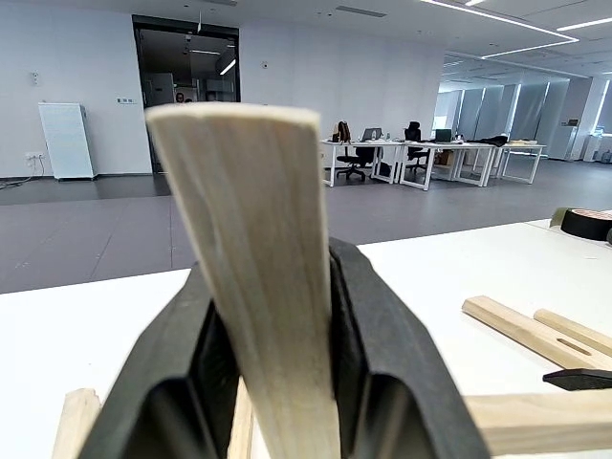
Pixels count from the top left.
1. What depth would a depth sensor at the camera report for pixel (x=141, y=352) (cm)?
5.4 centimetres
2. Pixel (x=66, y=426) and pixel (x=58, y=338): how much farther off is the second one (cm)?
9.8 centimetres
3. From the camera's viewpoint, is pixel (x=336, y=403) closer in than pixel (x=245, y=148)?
No
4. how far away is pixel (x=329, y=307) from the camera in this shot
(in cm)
6.5 centimetres
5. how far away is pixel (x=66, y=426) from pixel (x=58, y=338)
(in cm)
13.3 centimetres
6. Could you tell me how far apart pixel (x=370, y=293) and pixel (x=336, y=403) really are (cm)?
3.4 centimetres
